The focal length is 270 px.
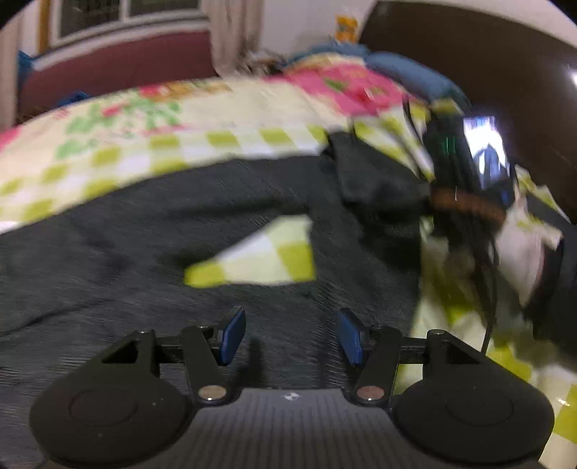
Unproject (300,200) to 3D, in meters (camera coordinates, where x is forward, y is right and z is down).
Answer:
(0.317, 0.012, -0.060)

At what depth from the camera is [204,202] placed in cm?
29.0

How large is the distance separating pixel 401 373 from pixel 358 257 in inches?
4.86

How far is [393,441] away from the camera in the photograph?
1.67 inches

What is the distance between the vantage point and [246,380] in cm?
16.8

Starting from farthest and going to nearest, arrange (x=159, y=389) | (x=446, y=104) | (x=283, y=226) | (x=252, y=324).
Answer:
(x=446, y=104) → (x=283, y=226) → (x=252, y=324) → (x=159, y=389)

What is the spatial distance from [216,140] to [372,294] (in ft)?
1.308

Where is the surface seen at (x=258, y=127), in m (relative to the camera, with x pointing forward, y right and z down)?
(0.540, -0.071, -0.268)

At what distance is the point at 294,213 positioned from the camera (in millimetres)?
315

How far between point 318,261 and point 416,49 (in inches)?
46.74

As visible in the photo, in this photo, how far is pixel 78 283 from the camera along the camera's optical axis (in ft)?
0.604

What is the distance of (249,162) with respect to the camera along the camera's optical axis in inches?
14.88

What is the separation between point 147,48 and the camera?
128.8cm

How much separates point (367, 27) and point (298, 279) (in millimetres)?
1492

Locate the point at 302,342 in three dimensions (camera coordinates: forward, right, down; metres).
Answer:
(0.191, 0.008, 0.068)

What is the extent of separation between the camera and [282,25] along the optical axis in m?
1.647

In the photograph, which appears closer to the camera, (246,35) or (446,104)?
(446,104)

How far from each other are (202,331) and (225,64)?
82.84 inches

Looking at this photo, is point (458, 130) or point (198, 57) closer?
point (458, 130)

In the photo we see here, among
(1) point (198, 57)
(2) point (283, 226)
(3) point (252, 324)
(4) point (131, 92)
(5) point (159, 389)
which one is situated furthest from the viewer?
(1) point (198, 57)

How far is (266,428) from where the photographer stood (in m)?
0.049

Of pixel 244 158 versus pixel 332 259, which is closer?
pixel 332 259

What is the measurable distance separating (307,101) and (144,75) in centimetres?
150.8
